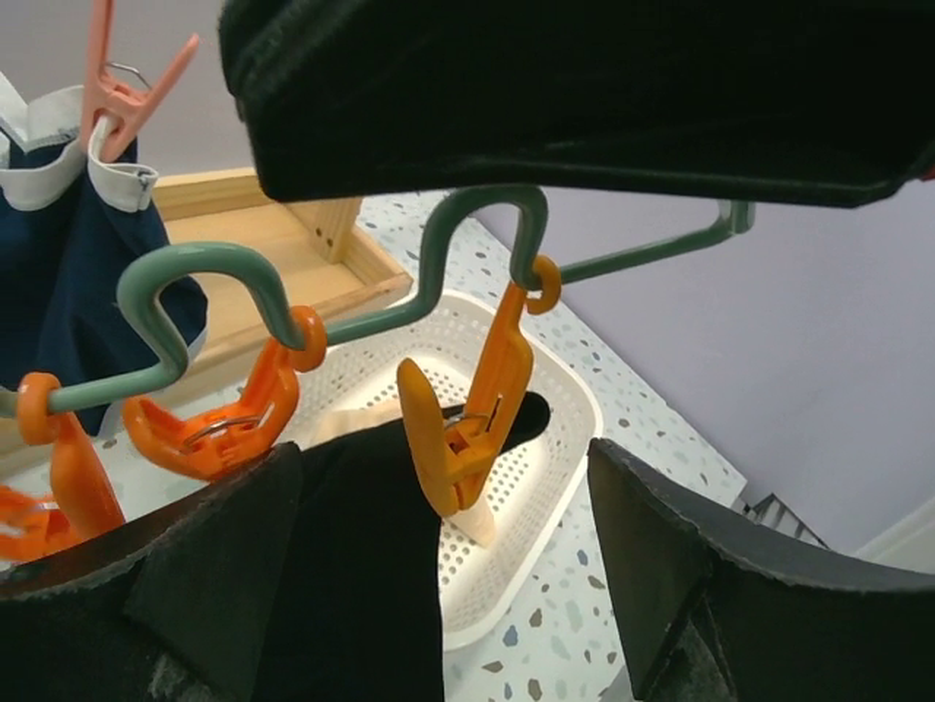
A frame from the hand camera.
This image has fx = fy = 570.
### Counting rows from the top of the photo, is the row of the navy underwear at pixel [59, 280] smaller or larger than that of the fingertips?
smaller

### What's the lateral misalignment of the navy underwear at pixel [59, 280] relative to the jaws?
left by 17.2 centimeters

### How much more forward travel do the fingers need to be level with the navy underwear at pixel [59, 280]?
approximately 10.8 centimeters

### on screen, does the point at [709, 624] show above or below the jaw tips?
below

